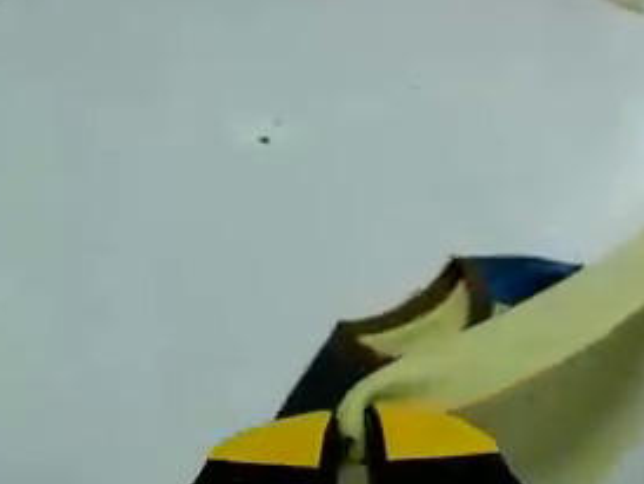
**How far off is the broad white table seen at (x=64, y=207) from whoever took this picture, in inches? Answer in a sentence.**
The broad white table seen at (x=64, y=207) lies at roughly 15.6 in from the camera.

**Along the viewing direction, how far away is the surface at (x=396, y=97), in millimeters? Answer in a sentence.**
From the viewpoint of this photo, the surface at (x=396, y=97) is 575 mm away.

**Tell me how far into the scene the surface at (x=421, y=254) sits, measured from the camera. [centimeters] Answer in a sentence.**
The camera is separated from the surface at (x=421, y=254) by 41.7 cm.

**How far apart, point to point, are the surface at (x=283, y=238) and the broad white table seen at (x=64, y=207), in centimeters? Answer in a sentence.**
The vector from the surface at (x=283, y=238) to the broad white table seen at (x=64, y=207) has a length of 19.7 cm.

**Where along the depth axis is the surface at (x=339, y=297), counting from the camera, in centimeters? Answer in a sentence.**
The estimated depth of the surface at (x=339, y=297) from the camera is 38.0 cm.

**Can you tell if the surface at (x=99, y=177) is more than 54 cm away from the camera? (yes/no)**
No

